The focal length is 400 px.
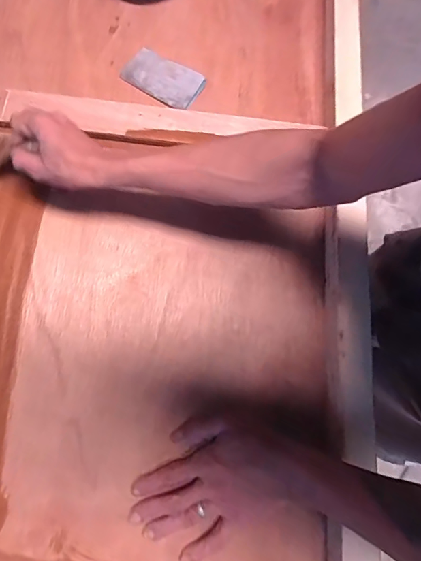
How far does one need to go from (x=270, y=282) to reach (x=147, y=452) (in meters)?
0.240

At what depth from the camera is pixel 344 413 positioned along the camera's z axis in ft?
1.543

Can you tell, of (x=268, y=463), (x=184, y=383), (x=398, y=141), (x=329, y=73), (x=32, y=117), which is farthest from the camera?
(x=329, y=73)

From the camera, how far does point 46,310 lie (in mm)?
477

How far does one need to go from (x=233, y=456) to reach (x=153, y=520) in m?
0.103

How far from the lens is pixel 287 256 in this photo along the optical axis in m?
0.535

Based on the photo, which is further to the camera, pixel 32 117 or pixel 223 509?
pixel 223 509

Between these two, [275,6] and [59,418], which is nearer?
[59,418]

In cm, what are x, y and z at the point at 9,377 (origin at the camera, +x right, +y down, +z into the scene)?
(-23.8, 11.1, 46.7)

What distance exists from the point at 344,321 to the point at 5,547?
423mm

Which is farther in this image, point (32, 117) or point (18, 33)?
point (18, 33)

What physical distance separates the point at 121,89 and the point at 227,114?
6.33 inches

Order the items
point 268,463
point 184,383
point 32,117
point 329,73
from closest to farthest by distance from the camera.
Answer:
point 32,117 → point 268,463 → point 184,383 → point 329,73

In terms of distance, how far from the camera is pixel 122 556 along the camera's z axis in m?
0.447

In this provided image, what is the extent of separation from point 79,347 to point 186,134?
30.7cm

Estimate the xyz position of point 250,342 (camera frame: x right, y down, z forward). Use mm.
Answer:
(43, 68, 510)

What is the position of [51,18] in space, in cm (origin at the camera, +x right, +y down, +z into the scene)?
(-25.0, -41.5, 54.5)

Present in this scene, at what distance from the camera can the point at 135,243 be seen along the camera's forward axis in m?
0.504

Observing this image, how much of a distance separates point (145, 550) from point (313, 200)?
386 mm

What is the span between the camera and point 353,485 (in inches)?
16.01

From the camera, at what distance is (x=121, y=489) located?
459 millimetres

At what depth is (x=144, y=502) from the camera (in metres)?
0.449

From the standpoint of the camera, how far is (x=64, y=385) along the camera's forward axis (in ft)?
1.547
